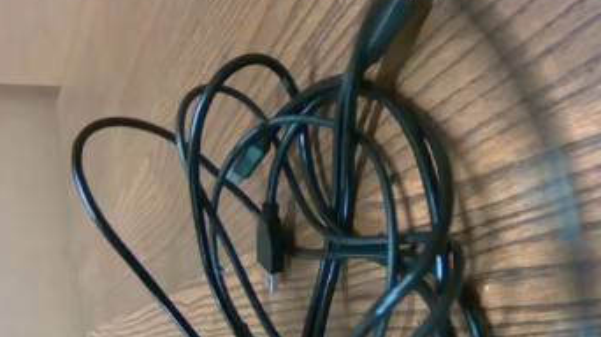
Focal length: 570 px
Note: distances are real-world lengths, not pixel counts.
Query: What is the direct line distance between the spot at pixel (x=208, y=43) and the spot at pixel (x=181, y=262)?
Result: 6.6 inches
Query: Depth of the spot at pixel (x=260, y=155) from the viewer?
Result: 11.3 inches
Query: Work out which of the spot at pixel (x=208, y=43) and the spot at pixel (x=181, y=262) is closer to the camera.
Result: The spot at pixel (x=208, y=43)
